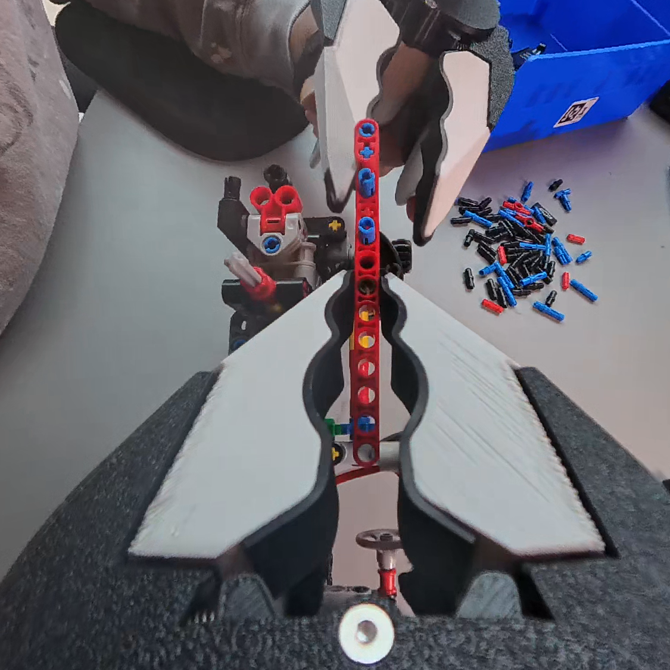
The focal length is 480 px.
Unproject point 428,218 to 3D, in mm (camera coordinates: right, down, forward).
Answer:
(37, -45, 177)

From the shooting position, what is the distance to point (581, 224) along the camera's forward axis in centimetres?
40.0

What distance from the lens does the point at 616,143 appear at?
0.475 m

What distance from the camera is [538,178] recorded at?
0.417 m

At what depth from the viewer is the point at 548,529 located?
6.5 cm

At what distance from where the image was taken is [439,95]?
0.671ft

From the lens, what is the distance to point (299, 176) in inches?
13.95

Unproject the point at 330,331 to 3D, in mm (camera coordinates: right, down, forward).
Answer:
(0, -1, 107)

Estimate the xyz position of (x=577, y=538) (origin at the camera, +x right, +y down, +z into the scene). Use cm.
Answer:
(3.4, 2.7, 6.4)

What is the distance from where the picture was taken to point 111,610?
0.061 metres

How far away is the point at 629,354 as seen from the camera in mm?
344

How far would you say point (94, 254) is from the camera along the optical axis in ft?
0.950

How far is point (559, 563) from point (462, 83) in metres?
0.201
